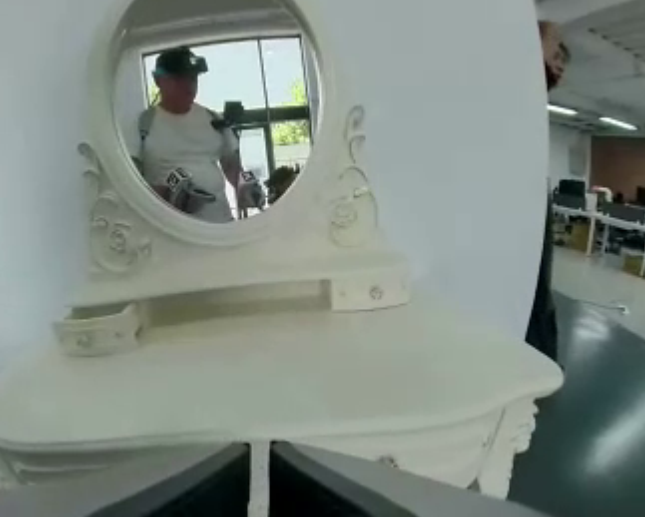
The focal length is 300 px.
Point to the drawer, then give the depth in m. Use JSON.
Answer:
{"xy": [406, 442], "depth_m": 0.342}

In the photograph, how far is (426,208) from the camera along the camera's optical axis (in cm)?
76.0

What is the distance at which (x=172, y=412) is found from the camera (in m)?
0.328

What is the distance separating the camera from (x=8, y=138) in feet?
1.616

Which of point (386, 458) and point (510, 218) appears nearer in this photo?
point (386, 458)

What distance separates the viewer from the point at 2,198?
20.46 inches

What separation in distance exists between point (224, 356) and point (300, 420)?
196 mm

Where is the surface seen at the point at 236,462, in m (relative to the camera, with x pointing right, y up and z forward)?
(-0.025, -0.063, 0.077)

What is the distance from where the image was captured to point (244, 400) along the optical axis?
36.0cm

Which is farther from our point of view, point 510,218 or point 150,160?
point 510,218

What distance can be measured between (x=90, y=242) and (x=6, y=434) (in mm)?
449

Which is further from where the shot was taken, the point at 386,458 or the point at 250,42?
the point at 250,42

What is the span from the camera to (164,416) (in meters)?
0.319

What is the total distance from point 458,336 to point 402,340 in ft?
0.340

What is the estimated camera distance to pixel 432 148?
73.2cm

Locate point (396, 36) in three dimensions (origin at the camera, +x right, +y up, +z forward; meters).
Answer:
(0.188, 0.523, 0.654)

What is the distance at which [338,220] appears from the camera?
2.240 feet

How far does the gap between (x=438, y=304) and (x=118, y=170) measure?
752 mm
